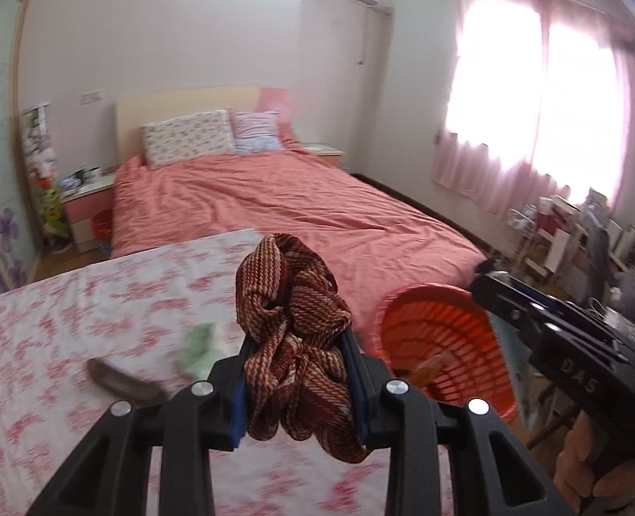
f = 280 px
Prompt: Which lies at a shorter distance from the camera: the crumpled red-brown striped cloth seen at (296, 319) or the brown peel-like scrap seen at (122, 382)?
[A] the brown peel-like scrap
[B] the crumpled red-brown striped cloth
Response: [B]

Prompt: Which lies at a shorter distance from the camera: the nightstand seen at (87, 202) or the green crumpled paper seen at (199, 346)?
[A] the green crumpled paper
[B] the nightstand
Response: [A]

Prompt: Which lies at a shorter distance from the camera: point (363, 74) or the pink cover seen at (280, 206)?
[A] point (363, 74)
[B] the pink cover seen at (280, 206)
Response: [B]

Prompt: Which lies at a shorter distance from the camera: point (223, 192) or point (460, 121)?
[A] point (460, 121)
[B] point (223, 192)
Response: [B]

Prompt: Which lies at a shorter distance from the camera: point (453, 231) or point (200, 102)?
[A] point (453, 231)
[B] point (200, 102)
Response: [A]

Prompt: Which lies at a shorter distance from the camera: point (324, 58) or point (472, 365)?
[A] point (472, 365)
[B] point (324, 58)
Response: [A]

